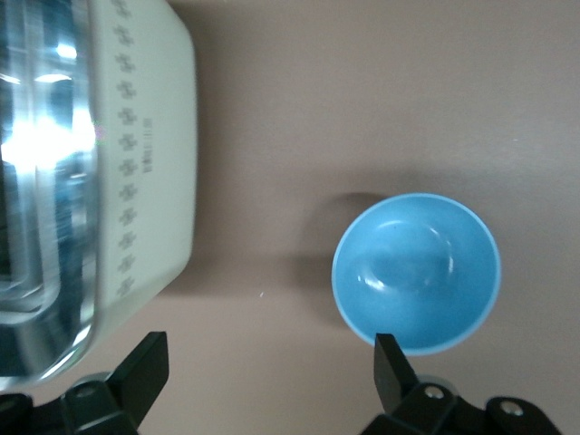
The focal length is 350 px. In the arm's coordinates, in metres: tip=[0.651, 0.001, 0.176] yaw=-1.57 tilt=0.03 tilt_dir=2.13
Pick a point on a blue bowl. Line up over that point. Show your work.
Blue bowl: pixel (418, 265)
Where the gripper would land: (286, 266)
Gap right in the image ~ 0.124 m
Gap up in the image ~ 0.003 m
Image right, in the arm's axes = (cos(yaw), sin(yaw)) = (cos(-1.57), sin(-1.57)) = (0.001, -1.000)
Image up, in the arm's axes = (-sin(yaw), cos(yaw)) = (1.000, 0.001)
Move = gap right * image right + gap up * image up = 0.124 * (0.001, -1.000) + 0.003 * (1.000, 0.001) = (0.003, -0.124) m
Target = tip + move = (0.651, 0.001) + (0.003, -0.124) = (0.654, -0.123) m
Length of the move = sqrt(0.003**2 + (-0.124)**2) = 0.124 m
Lined up to begin with (within 0.02 m)? 0.124 >= 0.02, so no
